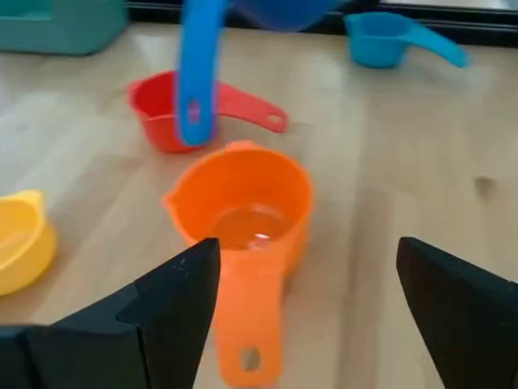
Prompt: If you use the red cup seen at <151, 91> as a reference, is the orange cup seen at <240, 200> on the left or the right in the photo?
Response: right

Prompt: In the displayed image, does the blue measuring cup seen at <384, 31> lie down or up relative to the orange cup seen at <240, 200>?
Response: up

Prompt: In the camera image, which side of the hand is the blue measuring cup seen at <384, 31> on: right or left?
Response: right

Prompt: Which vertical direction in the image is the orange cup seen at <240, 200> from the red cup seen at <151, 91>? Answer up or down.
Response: down

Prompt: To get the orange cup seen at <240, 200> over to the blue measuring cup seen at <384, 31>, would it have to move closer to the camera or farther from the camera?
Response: farther

